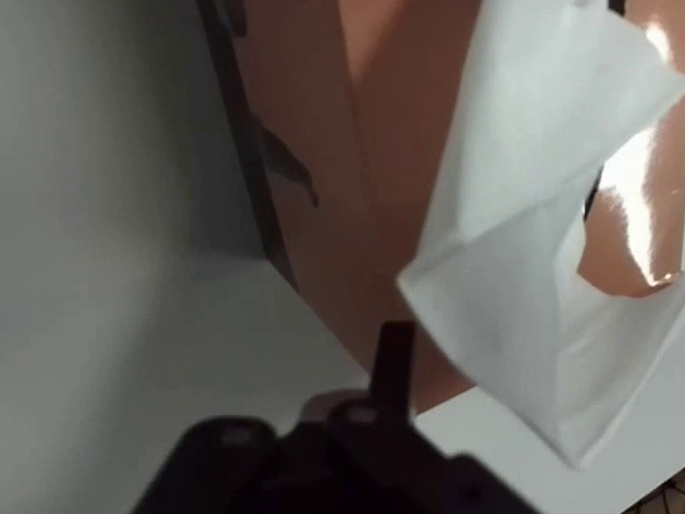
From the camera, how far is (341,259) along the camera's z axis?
22.8 cm

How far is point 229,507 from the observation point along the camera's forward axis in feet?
0.324

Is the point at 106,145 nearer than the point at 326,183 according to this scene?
No

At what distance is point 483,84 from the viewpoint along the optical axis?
12.1 centimetres

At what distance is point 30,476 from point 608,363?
25.1cm

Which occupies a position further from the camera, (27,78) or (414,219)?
(27,78)

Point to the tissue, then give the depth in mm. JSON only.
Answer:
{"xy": [504, 160], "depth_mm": 118}

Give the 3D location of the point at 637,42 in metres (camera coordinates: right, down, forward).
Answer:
(0.058, -0.042, 0.143)

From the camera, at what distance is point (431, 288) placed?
4.40 inches

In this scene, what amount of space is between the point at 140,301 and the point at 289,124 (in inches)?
4.66

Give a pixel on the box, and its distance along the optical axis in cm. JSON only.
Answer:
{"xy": [413, 38], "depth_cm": 17.5}

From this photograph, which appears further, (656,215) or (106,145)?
(106,145)

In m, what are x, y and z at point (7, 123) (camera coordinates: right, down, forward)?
(-0.107, -0.043, 0.264)

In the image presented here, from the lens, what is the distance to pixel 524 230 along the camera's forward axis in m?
0.117

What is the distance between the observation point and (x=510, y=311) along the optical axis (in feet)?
0.373

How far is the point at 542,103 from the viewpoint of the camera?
12.9 cm

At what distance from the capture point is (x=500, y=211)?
0.378 feet

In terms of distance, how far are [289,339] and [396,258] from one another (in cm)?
15.6

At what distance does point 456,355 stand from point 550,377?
0.016 metres
